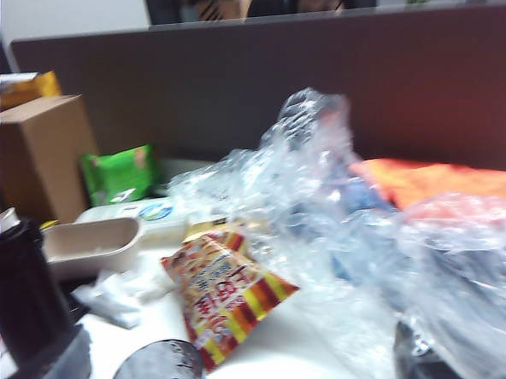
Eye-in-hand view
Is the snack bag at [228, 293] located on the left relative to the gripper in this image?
yep
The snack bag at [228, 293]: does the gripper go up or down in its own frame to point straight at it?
down
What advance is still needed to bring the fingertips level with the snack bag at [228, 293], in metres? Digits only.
0.262
